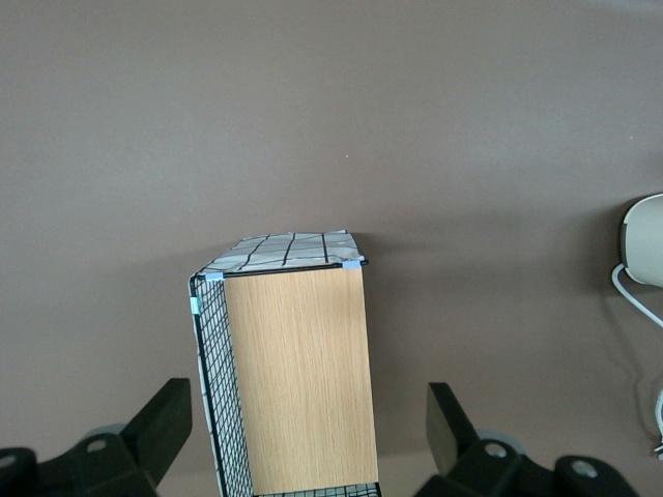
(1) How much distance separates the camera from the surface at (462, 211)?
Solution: Its depth is about 0.577 meters.
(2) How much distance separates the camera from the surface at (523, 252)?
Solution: Its depth is about 0.588 meters.
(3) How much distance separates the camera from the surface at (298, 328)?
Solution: Its depth is about 0.404 meters.
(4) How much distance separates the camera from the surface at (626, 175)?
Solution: Its depth is about 0.580 meters.
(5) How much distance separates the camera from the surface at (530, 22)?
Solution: Its depth is about 0.544 meters.
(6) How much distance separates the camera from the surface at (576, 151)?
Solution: Its depth is about 0.572 meters.
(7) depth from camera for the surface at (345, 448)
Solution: The depth is 0.428 meters.
